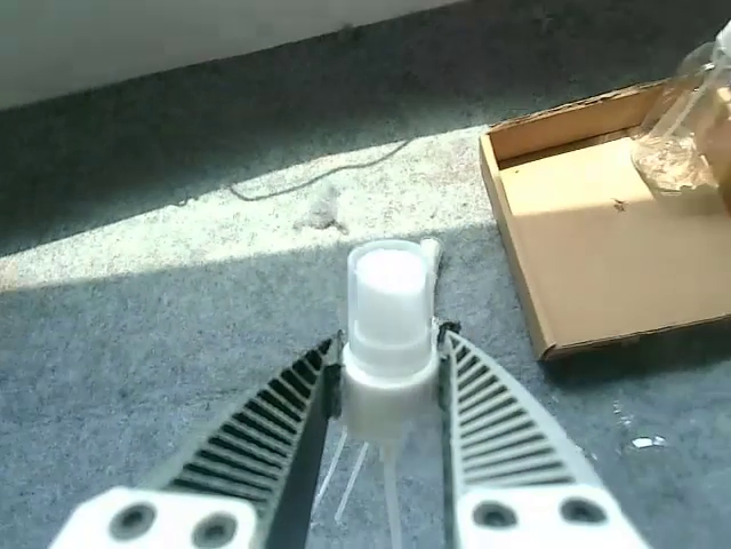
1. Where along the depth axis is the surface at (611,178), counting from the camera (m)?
It's 0.356 meters away.
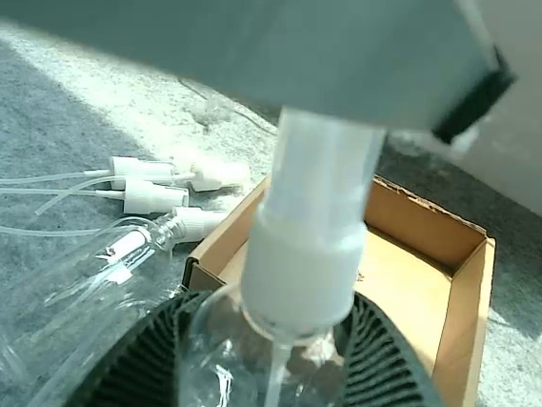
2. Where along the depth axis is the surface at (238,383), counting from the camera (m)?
It's 0.101 meters away.
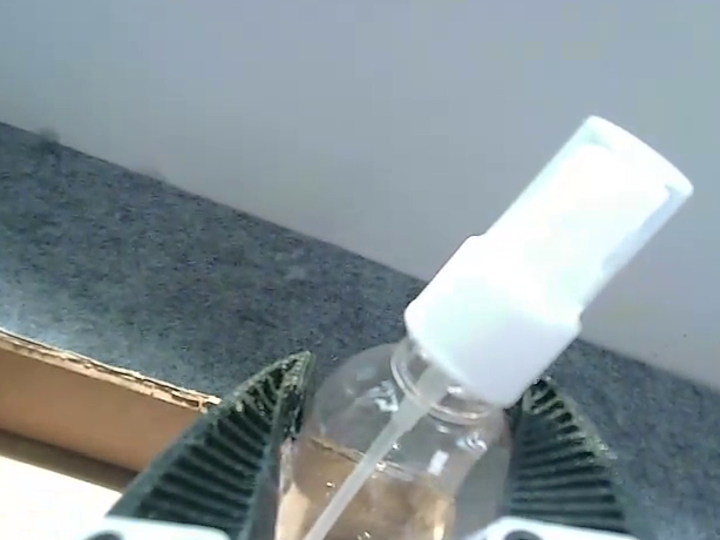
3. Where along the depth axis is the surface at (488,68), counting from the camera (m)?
It's 0.214 meters away.
